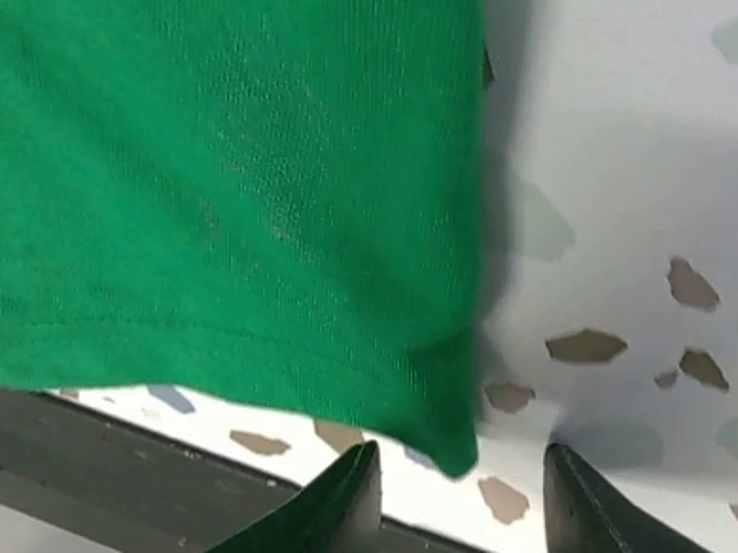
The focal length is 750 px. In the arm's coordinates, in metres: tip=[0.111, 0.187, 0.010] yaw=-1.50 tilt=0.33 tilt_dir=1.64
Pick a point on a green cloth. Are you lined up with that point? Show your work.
Green cloth: pixel (163, 135)
Spot straight below the gripper: (460, 455)
Error right in the picture ~ -0.046 m
Error up in the picture ~ 0.064 m
Picture right, in the arm's axes = (cos(yaw), sin(yaw)) = (cos(-1.50), sin(-1.50)) = (0.071, -0.997)
Picture up, in the arm's axes = (-sin(yaw), cos(yaw)) = (0.997, 0.071)
Move = error right * picture right + error up * picture up = -0.046 * (0.071, -0.997) + 0.064 * (0.997, 0.071) = (0.061, 0.050) m
New position = tip + move = (0.111, 0.187) + (0.061, 0.050) = (0.172, 0.237) m
Length of the move = sqrt(0.061**2 + 0.050**2) = 0.079 m
Lined up (within 0.02 m)? 0.079 >= 0.02, so no
